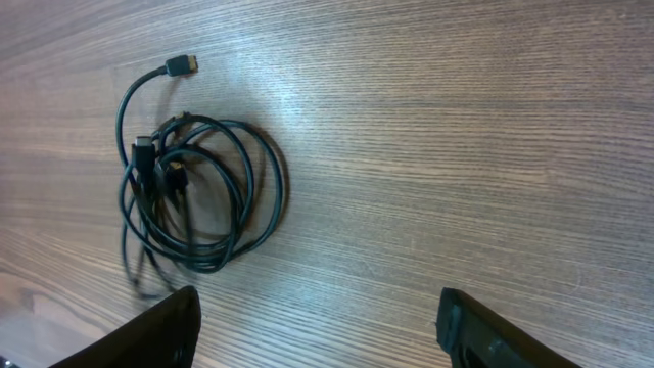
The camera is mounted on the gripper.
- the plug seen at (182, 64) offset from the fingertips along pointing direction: 25 cm
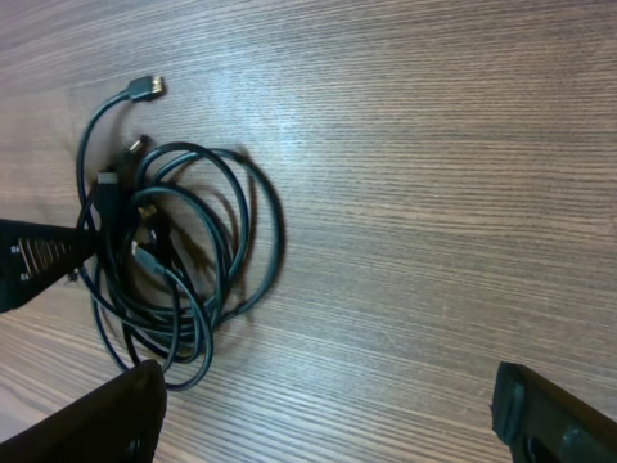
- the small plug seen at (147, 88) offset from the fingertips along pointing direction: 25 cm
